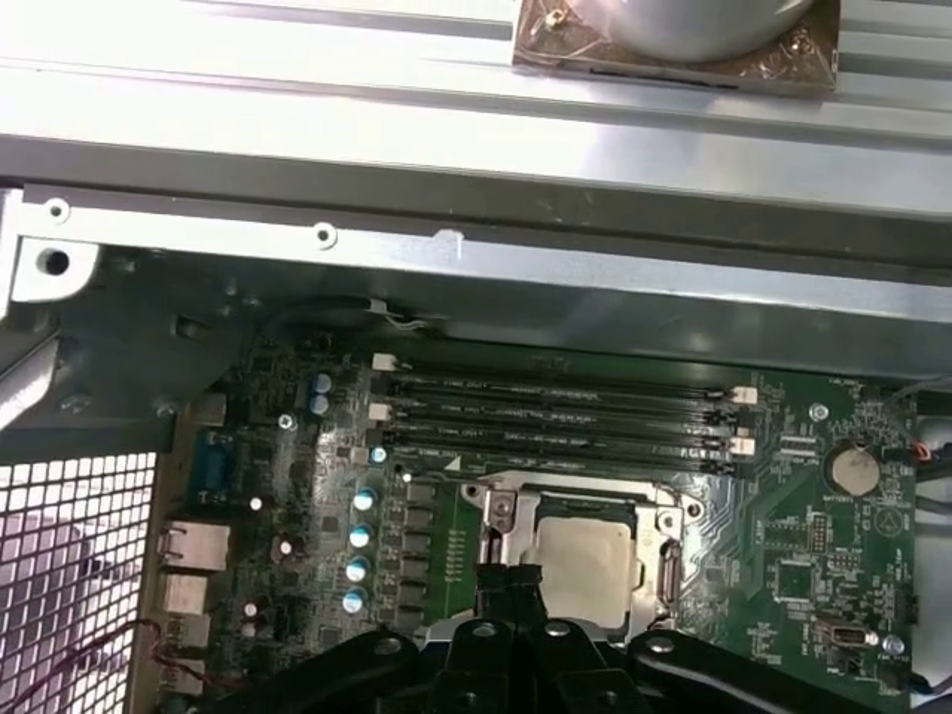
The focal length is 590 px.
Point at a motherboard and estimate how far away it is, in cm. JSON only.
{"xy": [729, 506], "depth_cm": 25.0}
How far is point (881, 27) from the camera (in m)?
0.295
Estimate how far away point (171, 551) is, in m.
0.219
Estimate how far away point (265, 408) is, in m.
0.253
